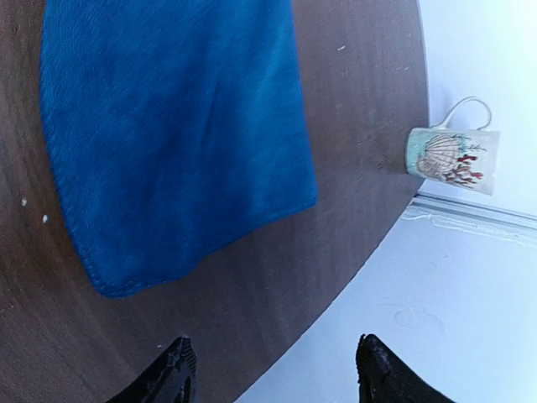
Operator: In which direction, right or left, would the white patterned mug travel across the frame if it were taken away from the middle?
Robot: right
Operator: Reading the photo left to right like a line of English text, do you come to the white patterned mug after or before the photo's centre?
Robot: after
